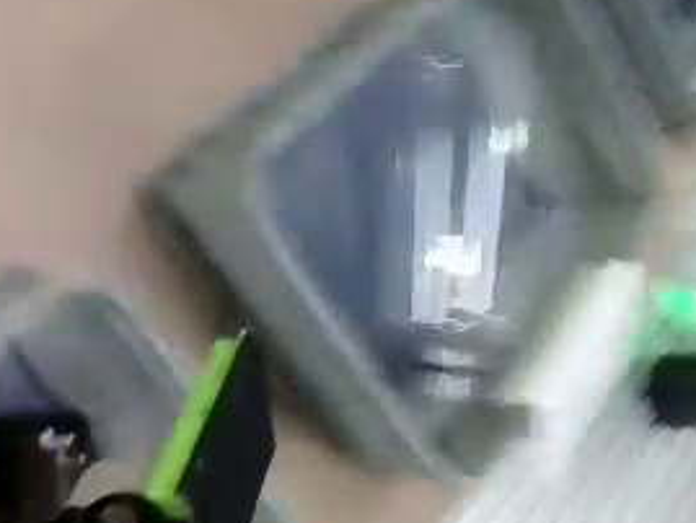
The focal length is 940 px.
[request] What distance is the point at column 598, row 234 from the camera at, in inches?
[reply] 29.8 in.
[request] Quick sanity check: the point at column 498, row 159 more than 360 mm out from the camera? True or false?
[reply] True
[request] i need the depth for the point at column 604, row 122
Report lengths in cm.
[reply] Approximately 73.5 cm.
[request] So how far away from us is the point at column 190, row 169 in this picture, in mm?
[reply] The point at column 190, row 169 sits about 515 mm away.
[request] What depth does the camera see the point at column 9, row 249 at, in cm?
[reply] I'd estimate 46.5 cm.
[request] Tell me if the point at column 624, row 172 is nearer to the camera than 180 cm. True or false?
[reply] True
